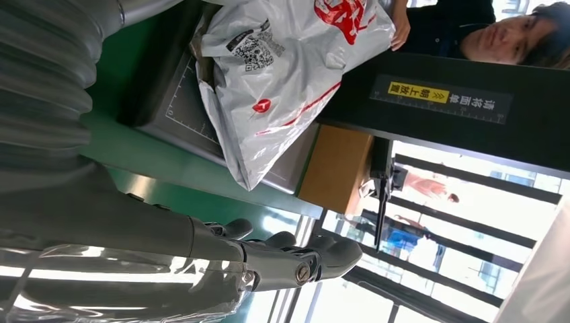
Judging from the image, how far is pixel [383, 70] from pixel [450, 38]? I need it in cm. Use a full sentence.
The segment joining pixel [383, 70] and pixel [450, 38] has a length of 72.1 centimeters.
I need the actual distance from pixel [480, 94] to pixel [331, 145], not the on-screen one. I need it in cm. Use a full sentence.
Pixel [331, 145] lies at a distance from pixel [480, 94] of about 28.6 centimeters.
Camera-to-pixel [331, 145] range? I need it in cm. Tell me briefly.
The picture puts pixel [331, 145] at a depth of 63.7 centimeters.
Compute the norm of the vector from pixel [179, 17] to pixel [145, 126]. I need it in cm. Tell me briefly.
From pixel [179, 17] to pixel [145, 126] it is 10.5 centimeters.
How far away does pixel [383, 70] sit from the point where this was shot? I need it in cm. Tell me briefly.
Measured from the camera, pixel [383, 70] is 50.5 centimeters away.
